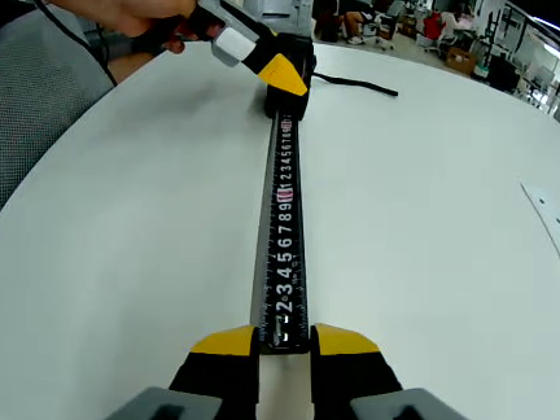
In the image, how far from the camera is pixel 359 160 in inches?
9.44

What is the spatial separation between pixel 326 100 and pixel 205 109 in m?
0.148

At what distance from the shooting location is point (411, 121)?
30.6cm

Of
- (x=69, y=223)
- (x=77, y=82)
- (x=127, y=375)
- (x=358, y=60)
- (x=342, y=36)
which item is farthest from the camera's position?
(x=342, y=36)

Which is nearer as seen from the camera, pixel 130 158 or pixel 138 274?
pixel 138 274

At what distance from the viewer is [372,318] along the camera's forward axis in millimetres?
143

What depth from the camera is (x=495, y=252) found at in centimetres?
17.4

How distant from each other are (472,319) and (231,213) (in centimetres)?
18.3

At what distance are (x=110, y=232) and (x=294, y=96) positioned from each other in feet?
0.687

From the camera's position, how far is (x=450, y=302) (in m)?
0.147

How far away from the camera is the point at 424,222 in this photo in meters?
0.193

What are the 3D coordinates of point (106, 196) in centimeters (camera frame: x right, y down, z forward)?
(-14.2, -0.9, 19.2)

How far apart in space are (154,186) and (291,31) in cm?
96.6

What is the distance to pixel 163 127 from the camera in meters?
0.261

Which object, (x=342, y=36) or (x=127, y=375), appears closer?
(x=127, y=375)

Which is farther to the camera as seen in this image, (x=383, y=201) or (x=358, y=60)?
(x=358, y=60)

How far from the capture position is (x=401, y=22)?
4.169 m

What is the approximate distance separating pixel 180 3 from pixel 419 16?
228.04 inches

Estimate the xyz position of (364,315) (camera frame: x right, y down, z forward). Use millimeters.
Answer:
(48, 61, 144)

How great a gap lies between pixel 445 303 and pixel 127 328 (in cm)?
19.3

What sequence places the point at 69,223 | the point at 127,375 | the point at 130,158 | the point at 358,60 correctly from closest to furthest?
the point at 127,375 < the point at 69,223 < the point at 130,158 < the point at 358,60

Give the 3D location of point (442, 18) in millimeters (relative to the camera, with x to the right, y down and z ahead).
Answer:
(2805, -3277, 3249)

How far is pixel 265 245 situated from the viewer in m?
0.164
